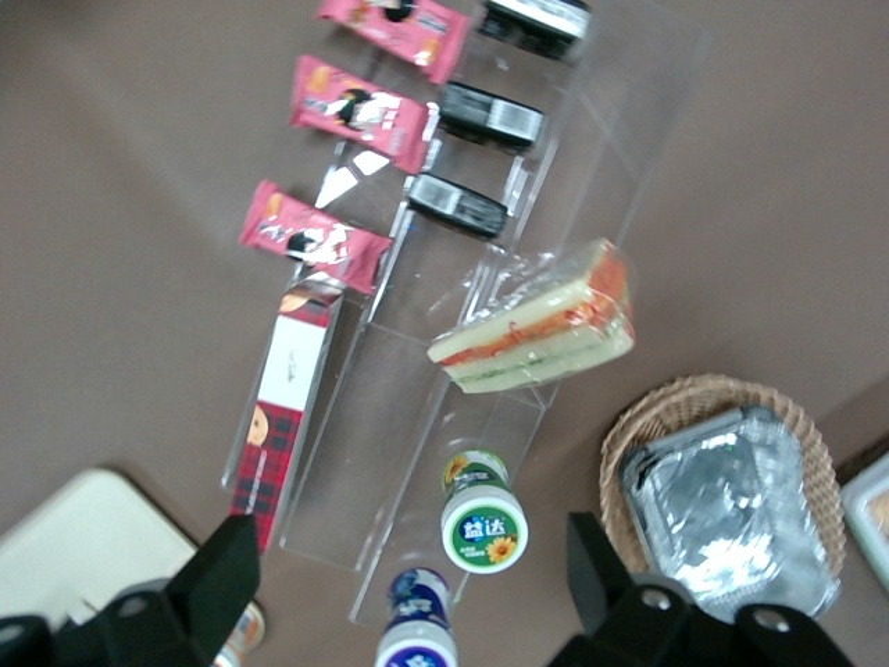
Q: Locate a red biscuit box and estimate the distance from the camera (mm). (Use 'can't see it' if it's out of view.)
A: [278, 431], 445 mm
